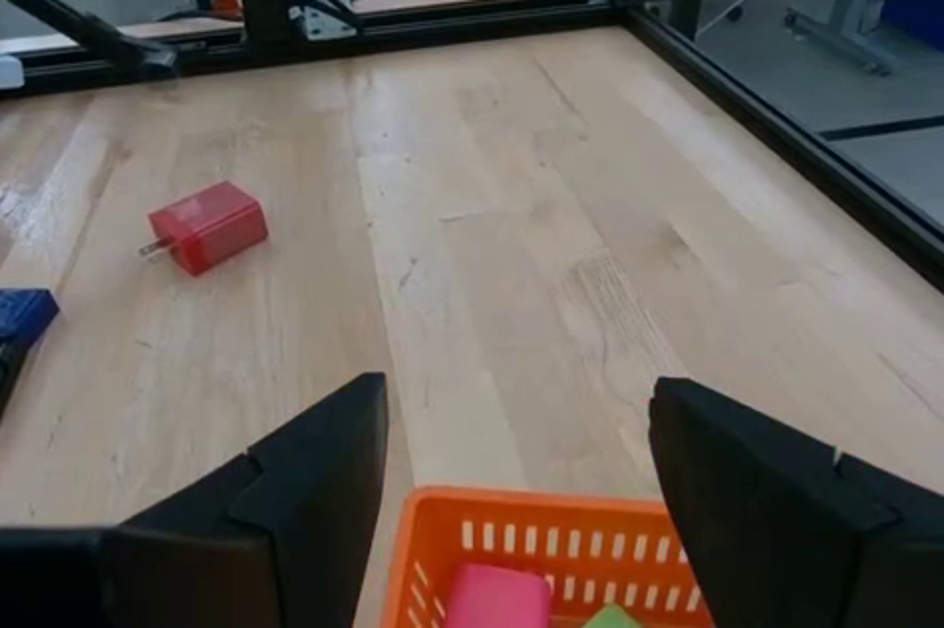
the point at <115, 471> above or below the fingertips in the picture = below
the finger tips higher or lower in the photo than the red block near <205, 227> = lower
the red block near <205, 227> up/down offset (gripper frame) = down: 0.045 meters
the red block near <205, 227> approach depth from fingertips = 0.276 meters
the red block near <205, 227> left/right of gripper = left
